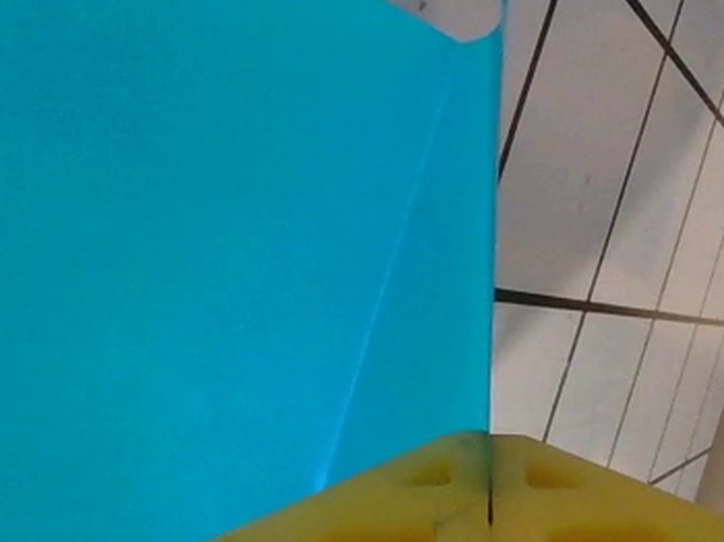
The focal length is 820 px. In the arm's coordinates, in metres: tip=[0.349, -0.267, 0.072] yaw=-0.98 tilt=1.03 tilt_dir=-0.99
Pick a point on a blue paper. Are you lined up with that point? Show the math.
Blue paper: at (174, 272)
Going straight down, the gripper lands at: (131, 311)
Gap right in the image ≈ 0.008 m
Gap up in the image ≈ 0.003 m
Image right, in the arm's axes = (cos(yaw), sin(yaw)) = (cos(-0.98), sin(-0.98)) = (0.557, -0.830)
Image up, in the arm's axes = (-sin(yaw), cos(yaw)) = (0.830, 0.557)
Move = gap right · image right + gap up · image up = 0.008 · (0.557, -0.830) + 0.003 · (0.830, 0.557) = (0.007, -0.005) m
Goal = tip + move = (0.349, -0.267) + (0.007, -0.005) = (0.356, -0.272) m
Distance to move = √(0.007² + (-0.005)²) = 0.009 m
Lined up (within 0.02 m)? 0.009 < 0.02, so yes
